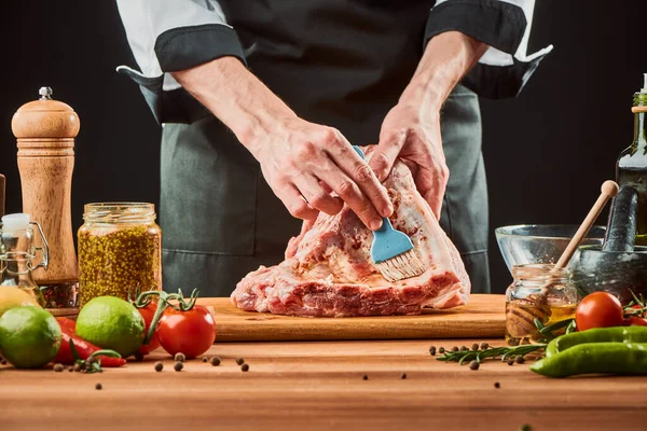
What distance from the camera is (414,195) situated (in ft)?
9.43

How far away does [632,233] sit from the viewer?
2531 millimetres

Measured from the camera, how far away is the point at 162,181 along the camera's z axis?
385 centimetres

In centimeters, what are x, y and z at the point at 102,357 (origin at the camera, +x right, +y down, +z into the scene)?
(-43, 28, 211)

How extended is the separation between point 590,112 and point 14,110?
2.64m

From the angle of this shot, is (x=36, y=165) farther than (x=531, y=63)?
No

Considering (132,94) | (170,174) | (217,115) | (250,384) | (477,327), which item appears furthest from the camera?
(132,94)

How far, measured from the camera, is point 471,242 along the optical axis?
374 cm

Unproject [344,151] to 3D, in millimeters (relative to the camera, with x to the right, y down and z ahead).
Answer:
(53, -162, 2730)

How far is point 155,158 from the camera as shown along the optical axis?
16.1ft

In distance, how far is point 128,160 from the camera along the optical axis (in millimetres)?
4871

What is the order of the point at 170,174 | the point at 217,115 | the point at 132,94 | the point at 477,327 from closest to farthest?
the point at 477,327
the point at 217,115
the point at 170,174
the point at 132,94

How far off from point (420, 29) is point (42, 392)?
2084mm

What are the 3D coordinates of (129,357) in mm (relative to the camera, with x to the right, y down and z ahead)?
(-402, 295, 2240)

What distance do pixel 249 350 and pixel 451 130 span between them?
5.11 feet

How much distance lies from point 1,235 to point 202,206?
4.42 ft

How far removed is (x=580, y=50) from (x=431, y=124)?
2.18 meters

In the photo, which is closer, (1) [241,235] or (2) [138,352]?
(2) [138,352]

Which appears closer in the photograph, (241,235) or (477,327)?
(477,327)

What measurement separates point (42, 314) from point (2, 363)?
0.18m

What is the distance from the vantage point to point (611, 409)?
1857 mm

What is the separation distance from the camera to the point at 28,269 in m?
2.37

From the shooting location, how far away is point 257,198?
141 inches
